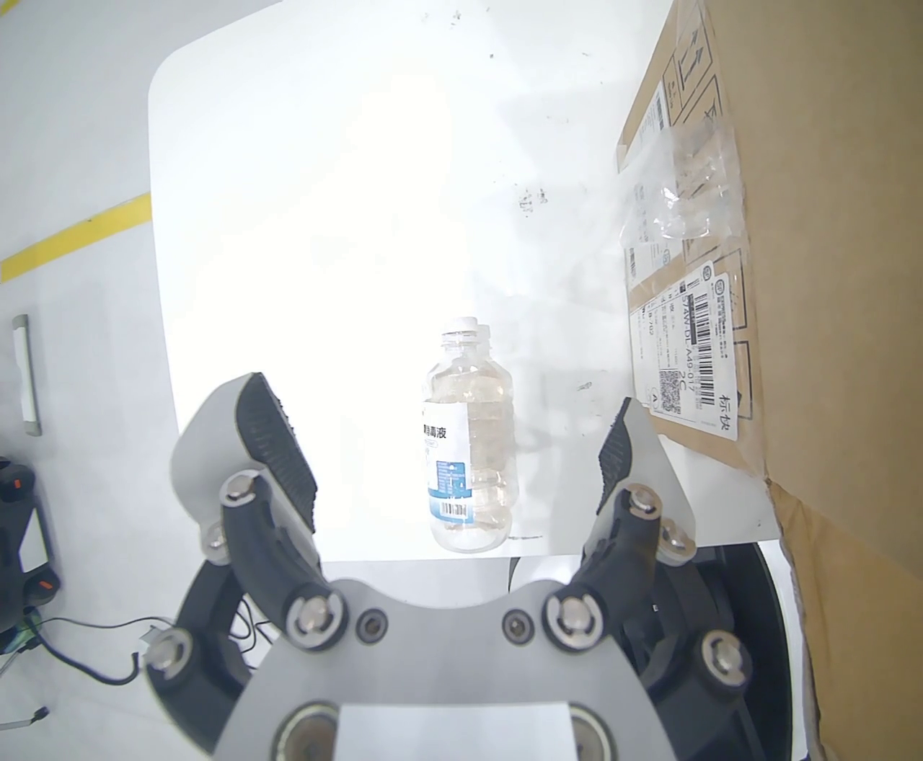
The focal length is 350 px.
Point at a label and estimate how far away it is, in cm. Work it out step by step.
Location: (683, 331)
Edge pixels: (678, 281), (688, 425)
Span in pixels = sqrt((688 - 678)^2 + (425 - 281)^2) = 144 px
Actual span ≈ 8.2 cm
Depth = focal length * actual span / span in pixels = 350 * 8.2 / 144 = 19.9 cm
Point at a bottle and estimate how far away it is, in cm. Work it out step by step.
Location: (472, 484)
Edge pixels: (461, 318), (476, 551)
Span in pixels = sqrt((476 - 461)^2 + (551 - 318)^2) = 233 px
Actual span ≈ 17.8 cm
Depth = focal length * actual span / span in pixels = 350 * 17.8 / 233 = 26.7 cm
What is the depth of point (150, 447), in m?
1.12
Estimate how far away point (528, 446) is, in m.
0.31
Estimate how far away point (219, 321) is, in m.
0.36
